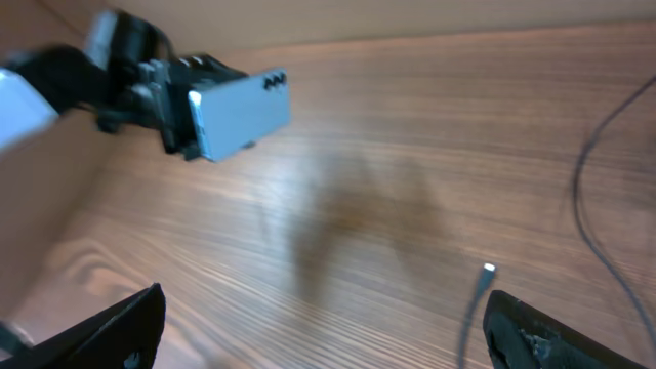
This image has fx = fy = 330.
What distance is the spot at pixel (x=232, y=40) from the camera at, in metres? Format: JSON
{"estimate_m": 0.841}

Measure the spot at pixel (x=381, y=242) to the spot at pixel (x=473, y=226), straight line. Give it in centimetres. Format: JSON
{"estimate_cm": 12.6}

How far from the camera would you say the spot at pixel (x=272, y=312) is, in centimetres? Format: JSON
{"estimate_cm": 51.0}

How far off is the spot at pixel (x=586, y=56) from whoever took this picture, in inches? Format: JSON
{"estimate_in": 18.9}

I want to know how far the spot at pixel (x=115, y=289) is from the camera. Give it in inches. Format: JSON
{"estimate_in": 26.4}

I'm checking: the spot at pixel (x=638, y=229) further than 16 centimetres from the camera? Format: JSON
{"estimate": true}

